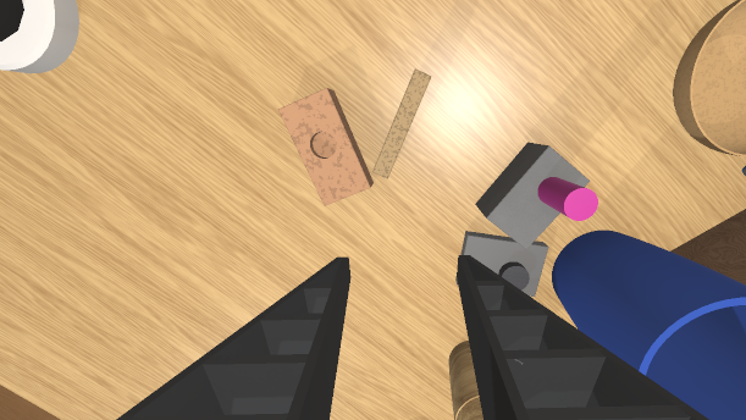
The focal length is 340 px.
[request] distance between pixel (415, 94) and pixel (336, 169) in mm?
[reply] 79 mm
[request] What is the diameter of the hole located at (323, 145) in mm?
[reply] 19 mm
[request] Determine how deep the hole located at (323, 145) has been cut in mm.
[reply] 7 mm
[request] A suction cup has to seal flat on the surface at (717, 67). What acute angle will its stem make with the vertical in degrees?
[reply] 0 degrees
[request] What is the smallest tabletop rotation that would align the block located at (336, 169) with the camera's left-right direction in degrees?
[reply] 67 degrees
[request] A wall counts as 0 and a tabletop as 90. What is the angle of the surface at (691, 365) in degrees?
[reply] 1 degree
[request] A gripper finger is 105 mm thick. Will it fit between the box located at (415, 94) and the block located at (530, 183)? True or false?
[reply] False
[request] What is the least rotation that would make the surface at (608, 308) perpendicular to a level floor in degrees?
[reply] 1 degree
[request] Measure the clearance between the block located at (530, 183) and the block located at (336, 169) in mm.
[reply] 83 mm
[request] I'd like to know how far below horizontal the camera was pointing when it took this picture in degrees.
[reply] 74 degrees
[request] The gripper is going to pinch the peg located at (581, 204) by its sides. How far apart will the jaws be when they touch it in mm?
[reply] 19 mm
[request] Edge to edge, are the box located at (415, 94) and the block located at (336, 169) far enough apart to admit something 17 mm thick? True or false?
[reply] False
